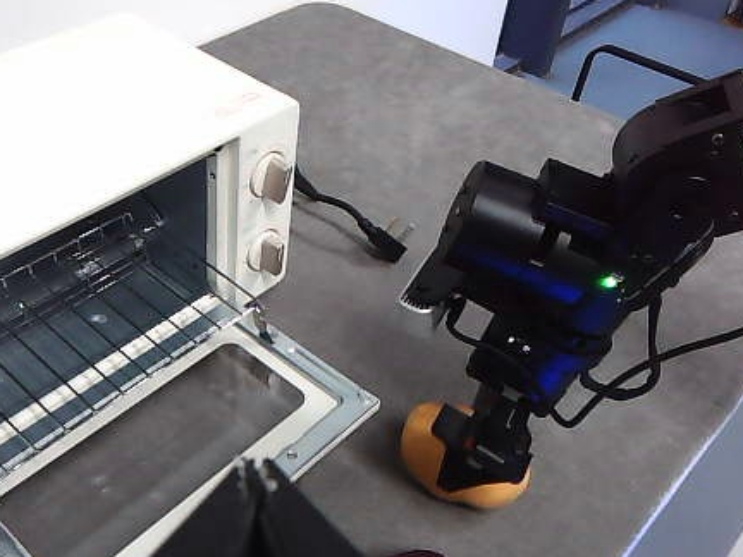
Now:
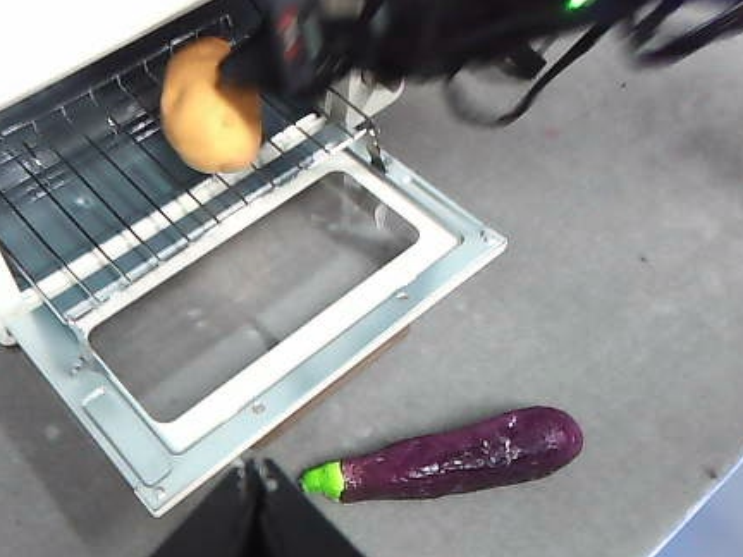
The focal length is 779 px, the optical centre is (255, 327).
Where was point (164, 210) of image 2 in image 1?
[70, 383]
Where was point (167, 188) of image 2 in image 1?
[73, 363]
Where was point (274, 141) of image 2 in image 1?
[172, 320]
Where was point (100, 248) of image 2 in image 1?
[9, 421]
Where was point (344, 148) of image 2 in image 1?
[235, 323]
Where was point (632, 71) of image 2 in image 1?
hidden
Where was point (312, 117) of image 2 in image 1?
[205, 298]
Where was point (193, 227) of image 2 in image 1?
[98, 398]
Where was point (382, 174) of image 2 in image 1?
[270, 345]
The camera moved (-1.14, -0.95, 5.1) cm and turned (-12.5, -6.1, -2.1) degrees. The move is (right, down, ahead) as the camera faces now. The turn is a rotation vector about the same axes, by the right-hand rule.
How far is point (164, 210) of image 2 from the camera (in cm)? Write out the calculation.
Match in image 1: (70, 383)
Lens distortion: small
With the camera's turn undone = (70, 383) rotated by (12.5, 6.1, 2.1) degrees = (156, 207)
Disparity in x = 156 − 164 = -8 px, too small to triangulate
Estimated depth ≈ 53.2 cm
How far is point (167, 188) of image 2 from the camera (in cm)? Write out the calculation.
Match in image 1: (73, 363)
Lens distortion: small
With the camera's turn undone = (73, 363) rotated by (12.5, 6.1, 2.1) degrees = (159, 187)
Disparity in x = 159 − 167 = -8 px, too small to triangulate
Estimated depth ≈ 58.2 cm
